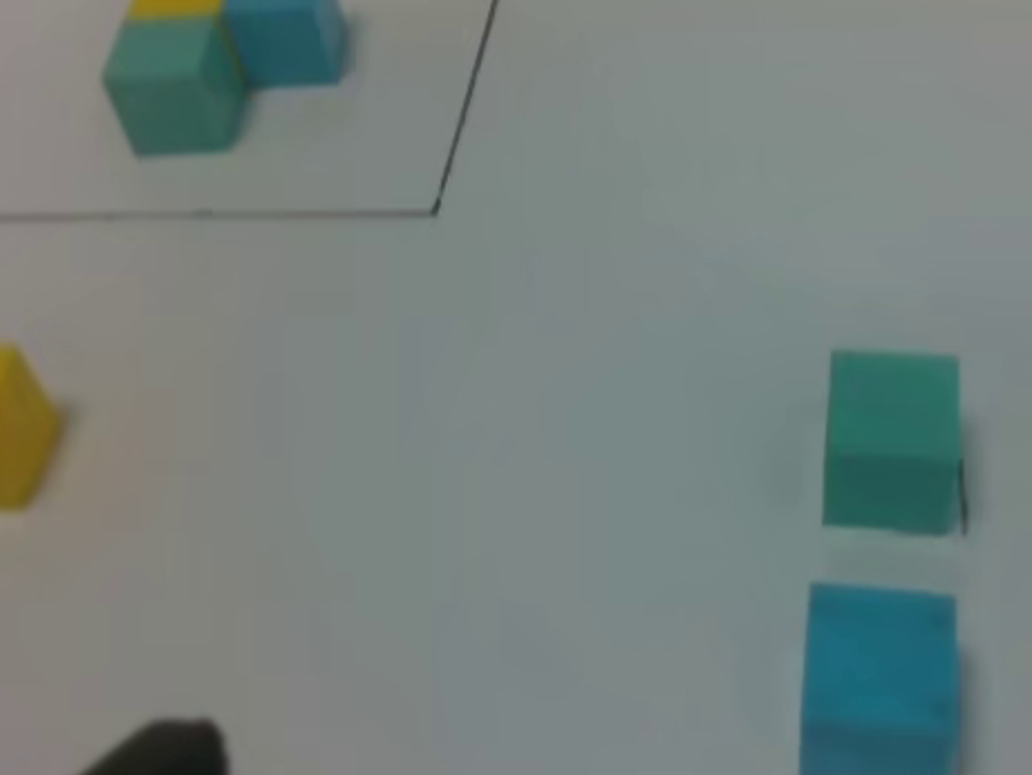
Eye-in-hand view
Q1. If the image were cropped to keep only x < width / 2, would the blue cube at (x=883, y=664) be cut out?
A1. yes

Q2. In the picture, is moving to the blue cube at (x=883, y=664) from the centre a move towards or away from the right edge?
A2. towards

